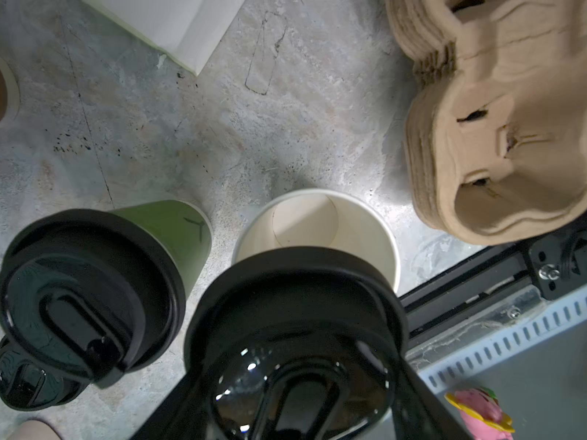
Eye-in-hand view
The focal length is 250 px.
Query: Quick one: point (423,249) or the lid located at (293,281), which is farther out from the camera?
Result: point (423,249)
Query: What is the Euclidean distance between point (10,281) and the lid located at (293,281)? Use centimeters. Round it. Number only.
Result: 13
Query: Estimate depth: point (10,281). Use centimeters. Round it. Number only.
Result: 11
